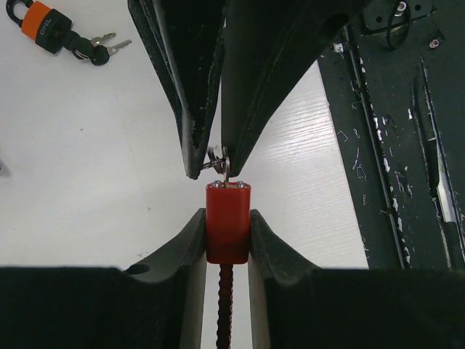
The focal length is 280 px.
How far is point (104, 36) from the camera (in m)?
0.331
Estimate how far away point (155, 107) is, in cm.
33.8
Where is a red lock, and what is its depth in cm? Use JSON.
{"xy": [228, 203], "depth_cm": 11.0}
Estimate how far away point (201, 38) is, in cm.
7.2
